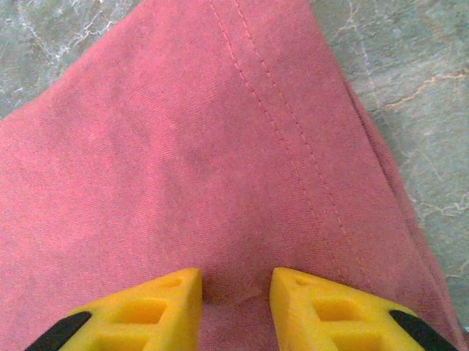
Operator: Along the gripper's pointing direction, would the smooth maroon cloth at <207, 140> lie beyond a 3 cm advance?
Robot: No.
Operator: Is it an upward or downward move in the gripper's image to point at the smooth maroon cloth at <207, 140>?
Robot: The answer is up.
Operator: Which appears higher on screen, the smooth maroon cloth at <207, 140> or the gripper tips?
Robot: In the photo, the smooth maroon cloth at <207, 140> appears higher than the gripper tips.
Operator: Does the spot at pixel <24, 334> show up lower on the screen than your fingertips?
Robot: Yes.
